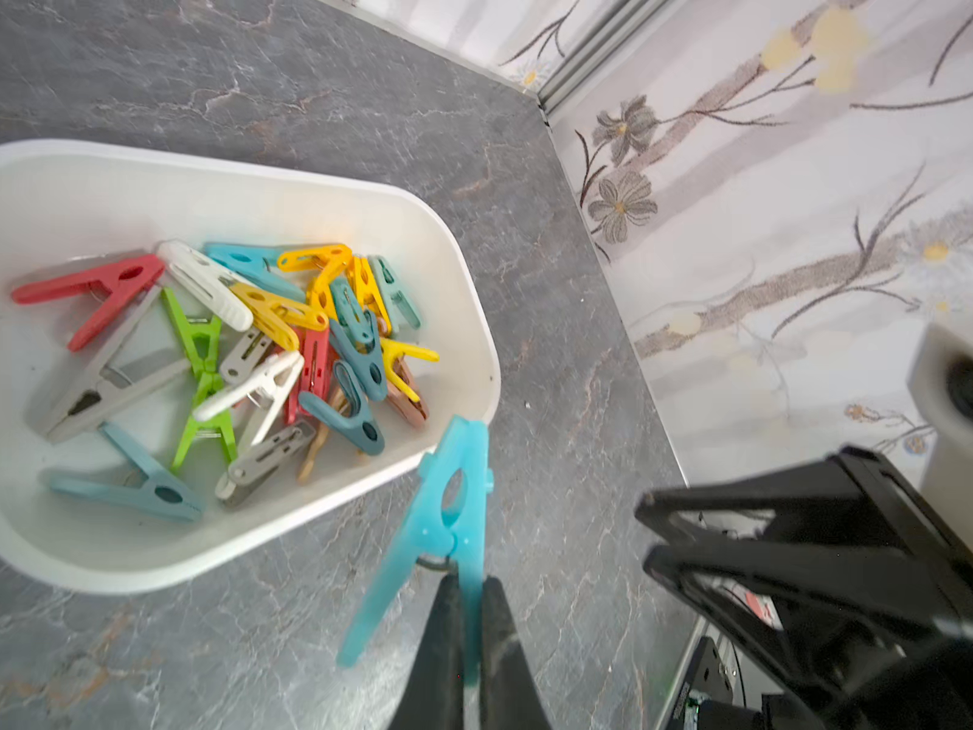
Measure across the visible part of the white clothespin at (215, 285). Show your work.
Actual size ≈ 5.8 cm
Edge pixels: (164, 241), (252, 318)
Size in pixels = √((252 - 164)² + (318 - 241)²) = 117 px
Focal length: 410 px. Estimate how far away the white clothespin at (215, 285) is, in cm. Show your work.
Distance = focal length · actual size / size in pixels = 410 · 5.8 / 117 = 20.3 cm
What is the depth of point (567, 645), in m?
0.344
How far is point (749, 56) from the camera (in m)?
0.521
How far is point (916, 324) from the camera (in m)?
0.475
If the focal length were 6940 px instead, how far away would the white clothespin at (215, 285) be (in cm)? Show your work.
Distance = focal length · actual size / size in pixels = 6940 · 5.8 / 117 = 344.0 cm
